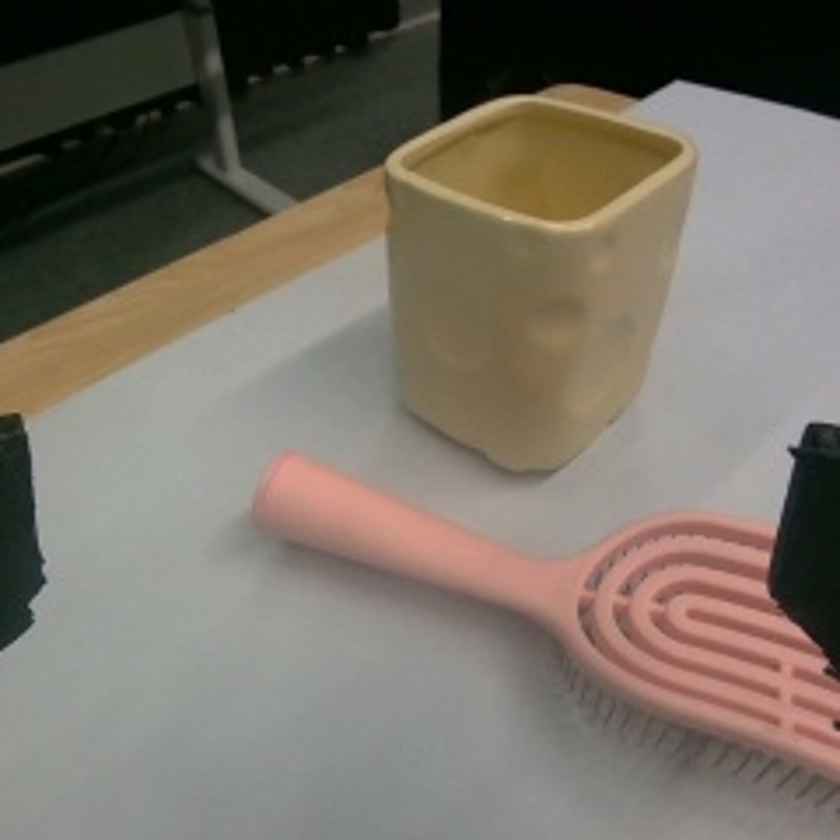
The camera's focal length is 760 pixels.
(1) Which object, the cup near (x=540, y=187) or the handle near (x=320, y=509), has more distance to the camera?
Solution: The cup.
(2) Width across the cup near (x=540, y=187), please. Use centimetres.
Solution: 9.9 centimetres.
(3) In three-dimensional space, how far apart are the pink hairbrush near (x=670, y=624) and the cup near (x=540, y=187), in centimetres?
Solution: 17.2 centimetres.
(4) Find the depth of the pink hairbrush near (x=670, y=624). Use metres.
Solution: 0.211 metres.
